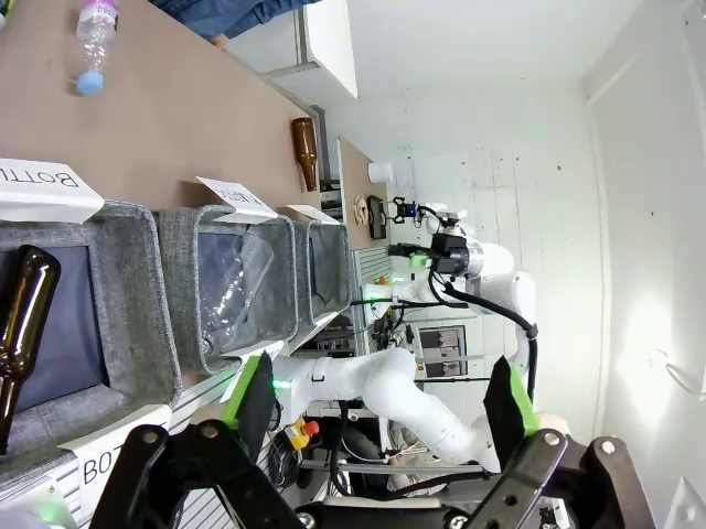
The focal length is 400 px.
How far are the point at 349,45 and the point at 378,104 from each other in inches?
78.47

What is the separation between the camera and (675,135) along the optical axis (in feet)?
5.515

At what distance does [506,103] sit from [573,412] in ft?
9.468

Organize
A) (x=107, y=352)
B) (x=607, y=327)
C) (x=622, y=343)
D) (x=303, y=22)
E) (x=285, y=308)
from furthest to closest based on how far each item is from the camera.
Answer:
1. (x=607, y=327)
2. (x=622, y=343)
3. (x=303, y=22)
4. (x=285, y=308)
5. (x=107, y=352)

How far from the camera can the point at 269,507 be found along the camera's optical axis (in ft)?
0.254

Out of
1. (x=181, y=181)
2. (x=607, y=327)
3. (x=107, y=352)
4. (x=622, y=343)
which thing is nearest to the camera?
(x=107, y=352)

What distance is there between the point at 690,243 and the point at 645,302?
701mm

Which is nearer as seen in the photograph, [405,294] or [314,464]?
[314,464]

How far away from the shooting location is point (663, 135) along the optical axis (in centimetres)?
181.9

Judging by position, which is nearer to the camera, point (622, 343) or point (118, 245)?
point (118, 245)

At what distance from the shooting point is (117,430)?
305 mm

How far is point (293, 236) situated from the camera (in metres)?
0.777

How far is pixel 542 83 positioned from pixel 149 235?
11.848 ft

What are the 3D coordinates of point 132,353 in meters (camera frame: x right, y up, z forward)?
(-0.259, -0.098, 0.416)

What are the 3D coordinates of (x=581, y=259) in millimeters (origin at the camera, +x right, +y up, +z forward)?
(1967, 93, 3057)

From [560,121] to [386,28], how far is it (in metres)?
1.741

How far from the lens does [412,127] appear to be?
3.459m

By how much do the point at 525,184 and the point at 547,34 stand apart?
1.331 m

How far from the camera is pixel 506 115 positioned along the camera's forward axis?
10.381 feet

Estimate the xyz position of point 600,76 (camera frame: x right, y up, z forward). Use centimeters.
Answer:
(196.8, 154.1, 248.4)

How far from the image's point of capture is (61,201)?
285 millimetres

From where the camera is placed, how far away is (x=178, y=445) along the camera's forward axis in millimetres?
95

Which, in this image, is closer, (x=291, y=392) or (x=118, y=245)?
(x=118, y=245)
